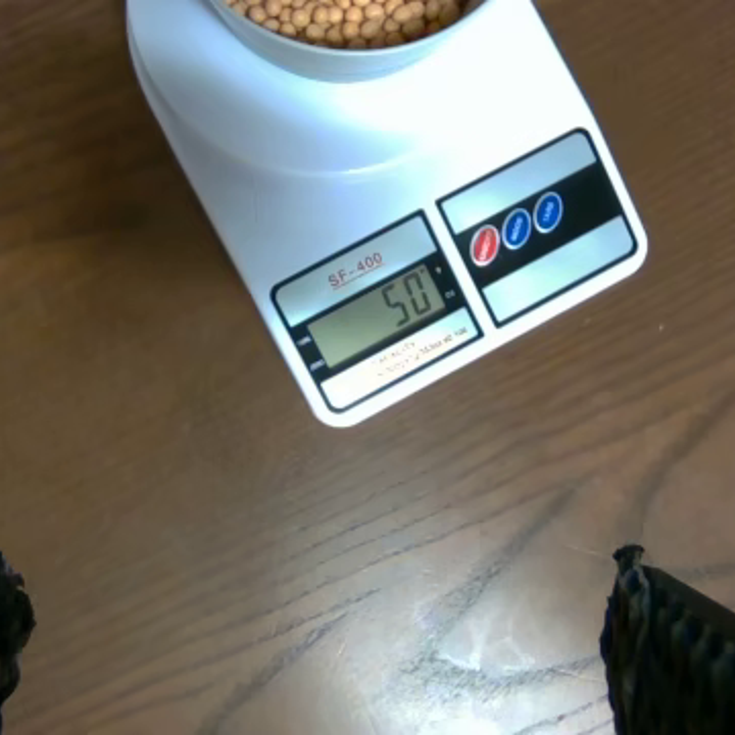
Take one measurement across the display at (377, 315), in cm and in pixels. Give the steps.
Real span ≈ 5.2 cm
Edge pixels: (316, 346), (435, 287)
Span in pixels = √((435 − 316)² + (346 − 287)²) = 133 px
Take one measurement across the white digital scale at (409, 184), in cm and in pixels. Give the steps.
Real span ≈ 15.1 cm
Edge pixels: (214, 228), (555, 46)
Span in pixels = √((555 − 214)² + (228 − 46)²) = 387 px
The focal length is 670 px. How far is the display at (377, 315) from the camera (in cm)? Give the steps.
Distance from the camera = focal length × real span ÷ span in pixels = 670 × 5.2 ÷ 133 = 26.2 cm
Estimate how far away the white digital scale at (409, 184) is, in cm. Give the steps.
Distance from the camera = focal length × real span ÷ span in pixels = 670 × 15.1 ÷ 387 = 26.1 cm
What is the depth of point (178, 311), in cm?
27.1
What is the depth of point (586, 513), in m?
0.276
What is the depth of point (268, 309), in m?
0.252
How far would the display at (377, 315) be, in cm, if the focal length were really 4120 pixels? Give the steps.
Distance from the camera = focal length × real span ÷ span in pixels = 4120 × 5.2 ÷ 133 = 161.1 cm
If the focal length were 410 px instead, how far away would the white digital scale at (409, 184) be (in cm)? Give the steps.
Distance from the camera = focal length × real span ÷ span in pixels = 410 × 15.1 ÷ 387 = 16.0 cm
